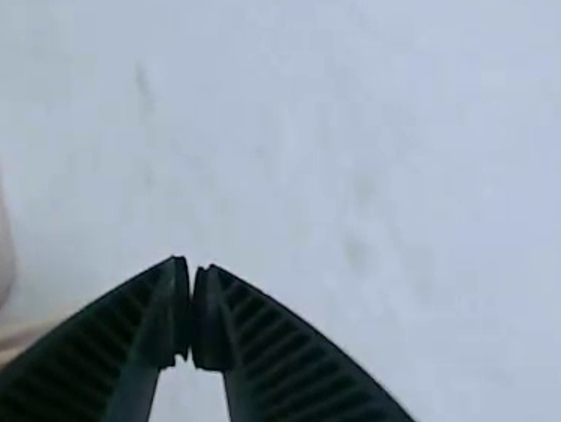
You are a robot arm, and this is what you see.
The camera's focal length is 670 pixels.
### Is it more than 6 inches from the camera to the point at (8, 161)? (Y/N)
Y

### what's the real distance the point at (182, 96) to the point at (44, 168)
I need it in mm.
Roughly 61 millimeters.

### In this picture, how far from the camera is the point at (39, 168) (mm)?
I'd estimate 259 millimeters.

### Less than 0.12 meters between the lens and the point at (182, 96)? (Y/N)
N

